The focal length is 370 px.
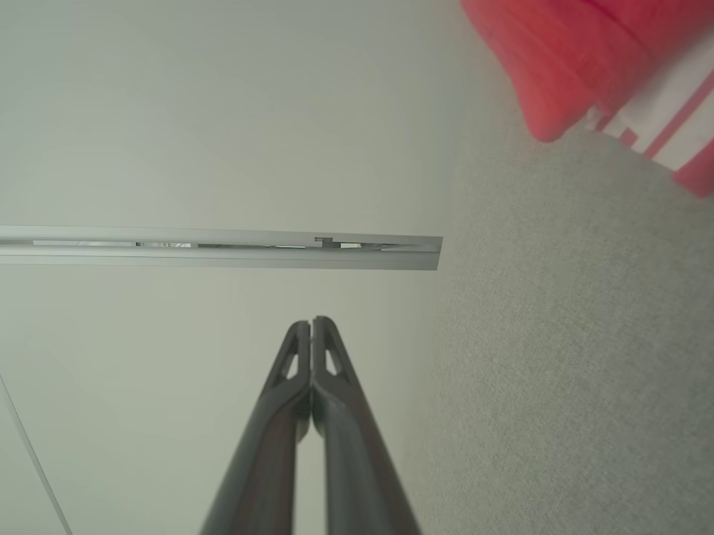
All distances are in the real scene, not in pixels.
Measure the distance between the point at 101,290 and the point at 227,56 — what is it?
0.41 meters

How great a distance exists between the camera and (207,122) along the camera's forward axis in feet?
1.58

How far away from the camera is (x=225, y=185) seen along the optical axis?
20.46 inches

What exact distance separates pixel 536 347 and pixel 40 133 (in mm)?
620

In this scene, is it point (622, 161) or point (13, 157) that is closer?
point (622, 161)

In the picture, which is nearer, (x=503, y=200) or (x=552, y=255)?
(x=552, y=255)

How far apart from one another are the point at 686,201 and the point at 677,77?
0.05 meters

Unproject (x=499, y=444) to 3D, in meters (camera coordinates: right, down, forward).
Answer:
(0.100, 0.127, 0.276)

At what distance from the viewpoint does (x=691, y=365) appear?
14.9cm

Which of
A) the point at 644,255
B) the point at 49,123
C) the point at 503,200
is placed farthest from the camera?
the point at 49,123

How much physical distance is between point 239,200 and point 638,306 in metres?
0.48

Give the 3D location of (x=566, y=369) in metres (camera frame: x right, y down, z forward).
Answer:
(0.114, 0.056, 0.216)

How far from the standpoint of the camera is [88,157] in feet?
1.53

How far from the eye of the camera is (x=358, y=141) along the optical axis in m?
0.53

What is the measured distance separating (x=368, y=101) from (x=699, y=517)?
0.50m

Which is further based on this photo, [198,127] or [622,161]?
[198,127]

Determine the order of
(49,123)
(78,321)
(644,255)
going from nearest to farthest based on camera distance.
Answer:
(644,255), (49,123), (78,321)

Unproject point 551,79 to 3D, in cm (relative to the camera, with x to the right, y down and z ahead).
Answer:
(7.4, -7.2, 14.9)

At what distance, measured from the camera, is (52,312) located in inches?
21.83

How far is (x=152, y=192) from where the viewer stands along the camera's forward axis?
19.92 inches

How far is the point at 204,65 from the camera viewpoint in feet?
1.51

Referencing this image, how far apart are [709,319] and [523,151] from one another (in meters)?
0.15

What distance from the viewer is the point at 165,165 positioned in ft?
1.60
